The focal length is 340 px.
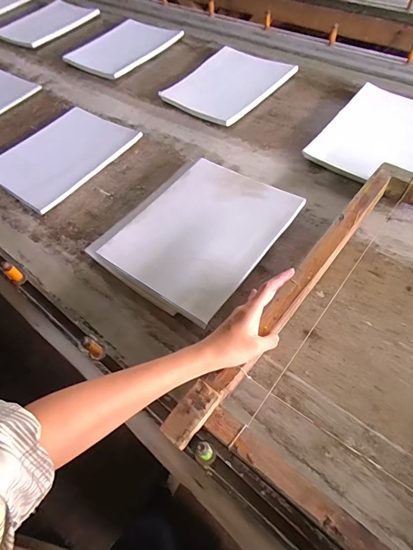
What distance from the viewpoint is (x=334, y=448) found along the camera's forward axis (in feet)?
1.293

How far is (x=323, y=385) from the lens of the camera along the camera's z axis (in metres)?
0.434

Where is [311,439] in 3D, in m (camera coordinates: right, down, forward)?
(0.124, 0.193, 0.403)

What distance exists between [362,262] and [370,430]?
242 millimetres

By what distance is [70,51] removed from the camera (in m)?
1.034

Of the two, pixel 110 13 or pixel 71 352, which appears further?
pixel 110 13

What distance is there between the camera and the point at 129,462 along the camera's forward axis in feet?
3.731

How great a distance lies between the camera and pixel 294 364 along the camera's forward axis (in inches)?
17.69

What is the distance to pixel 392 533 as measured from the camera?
13.63 inches

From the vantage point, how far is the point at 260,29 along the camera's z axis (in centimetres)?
95.3

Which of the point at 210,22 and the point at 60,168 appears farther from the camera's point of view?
the point at 210,22

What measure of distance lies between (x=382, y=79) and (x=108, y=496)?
141.2cm

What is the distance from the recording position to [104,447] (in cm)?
112.8

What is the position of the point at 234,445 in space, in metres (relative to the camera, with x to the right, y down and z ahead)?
(0.030, 0.178, 0.360)

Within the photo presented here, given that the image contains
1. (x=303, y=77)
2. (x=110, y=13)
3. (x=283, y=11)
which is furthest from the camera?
(x=283, y=11)

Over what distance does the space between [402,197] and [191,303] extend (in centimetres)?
39.7

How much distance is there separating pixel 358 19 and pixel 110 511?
5.900ft

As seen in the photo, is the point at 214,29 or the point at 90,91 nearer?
the point at 90,91

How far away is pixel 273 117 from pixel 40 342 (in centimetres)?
121.0

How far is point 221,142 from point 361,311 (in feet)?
1.473

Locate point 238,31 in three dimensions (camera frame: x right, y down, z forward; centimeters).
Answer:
(9.1, -68.4, 96.5)

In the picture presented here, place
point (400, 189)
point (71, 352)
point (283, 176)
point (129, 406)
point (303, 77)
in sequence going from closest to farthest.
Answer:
point (129, 406) → point (71, 352) → point (400, 189) → point (283, 176) → point (303, 77)

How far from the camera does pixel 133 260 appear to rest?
0.538 metres
